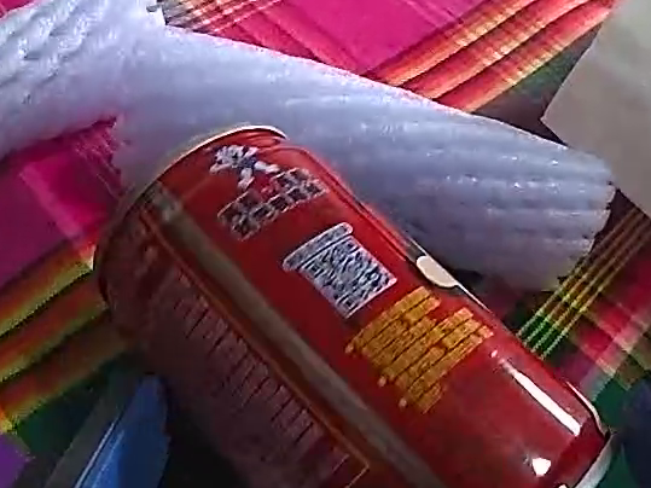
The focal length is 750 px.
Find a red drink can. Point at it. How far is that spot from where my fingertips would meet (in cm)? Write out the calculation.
Where the fingertips would meet: at (393, 400), depth: about 12.9 cm
Red drink can: at (346, 359), depth: about 10.5 cm
Ahead = object depth - fingertip depth = 10.5 - 12.9 = -2.4 cm
Right of the fingertips: about -0.7 cm
Down from the fingertips: about -1.3 cm
Distance = sqrt(ahead^2 + right^2 + down^2) = sqrt((-2.4)^2 + (-0.7)^2 + (-1.3)^2) = 2.8 cm
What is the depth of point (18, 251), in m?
0.15
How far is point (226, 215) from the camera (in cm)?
11.7
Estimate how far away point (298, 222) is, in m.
0.12
